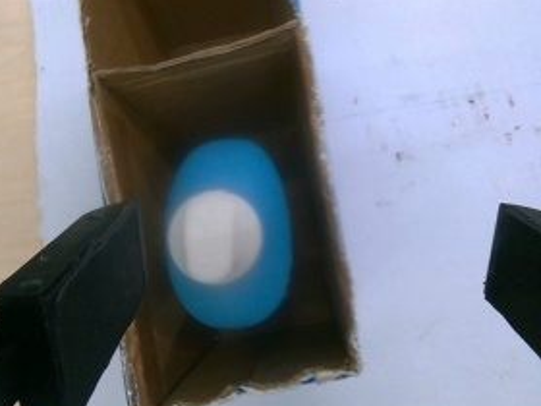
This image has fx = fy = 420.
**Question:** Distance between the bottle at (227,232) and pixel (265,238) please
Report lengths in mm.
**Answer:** 20 mm

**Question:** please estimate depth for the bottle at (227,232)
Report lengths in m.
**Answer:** 0.140 m

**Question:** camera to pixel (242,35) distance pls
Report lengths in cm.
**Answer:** 34.2 cm

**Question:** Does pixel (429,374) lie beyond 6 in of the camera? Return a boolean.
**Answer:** true

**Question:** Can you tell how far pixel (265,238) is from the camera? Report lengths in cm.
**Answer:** 15.5 cm

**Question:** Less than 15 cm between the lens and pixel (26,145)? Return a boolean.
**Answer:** false

